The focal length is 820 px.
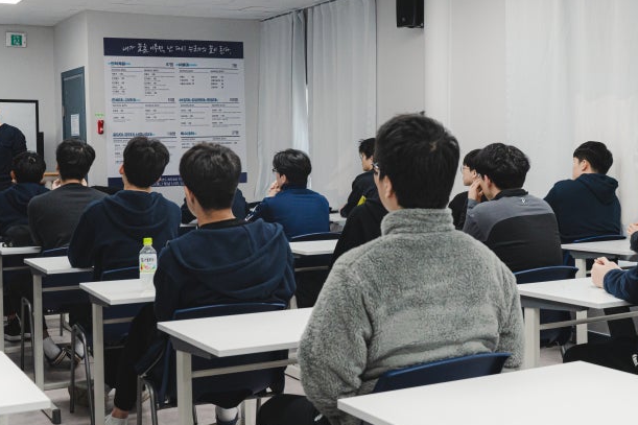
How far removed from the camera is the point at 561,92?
586 cm

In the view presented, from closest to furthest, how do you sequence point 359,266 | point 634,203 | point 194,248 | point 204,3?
1. point 359,266
2. point 194,248
3. point 634,203
4. point 204,3

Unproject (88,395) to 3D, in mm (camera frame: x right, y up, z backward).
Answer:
(-1155, -913, -4120)

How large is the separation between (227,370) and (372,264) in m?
1.11

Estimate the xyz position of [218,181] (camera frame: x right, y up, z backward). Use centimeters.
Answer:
(-36, 11, -296)

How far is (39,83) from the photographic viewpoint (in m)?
9.70

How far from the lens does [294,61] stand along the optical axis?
9039 millimetres

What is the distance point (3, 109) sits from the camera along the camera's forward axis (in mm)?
9236

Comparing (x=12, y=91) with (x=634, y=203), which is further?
(x=12, y=91)

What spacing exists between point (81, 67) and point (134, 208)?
18.0 ft

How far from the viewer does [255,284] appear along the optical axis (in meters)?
2.98

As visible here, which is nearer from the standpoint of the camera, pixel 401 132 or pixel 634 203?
pixel 401 132

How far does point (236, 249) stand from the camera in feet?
9.68

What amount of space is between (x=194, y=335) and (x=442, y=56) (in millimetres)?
4901

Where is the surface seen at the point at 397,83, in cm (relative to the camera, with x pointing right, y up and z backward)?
(72, 120, -755)

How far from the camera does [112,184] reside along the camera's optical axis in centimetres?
905

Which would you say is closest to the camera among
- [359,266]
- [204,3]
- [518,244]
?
[359,266]

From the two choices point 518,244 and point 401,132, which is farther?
point 518,244

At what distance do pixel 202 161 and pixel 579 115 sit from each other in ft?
11.7

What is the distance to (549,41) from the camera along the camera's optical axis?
5.92 m

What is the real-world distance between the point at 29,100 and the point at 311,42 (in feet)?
11.3

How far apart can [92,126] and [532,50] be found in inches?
193

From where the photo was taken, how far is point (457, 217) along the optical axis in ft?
17.7
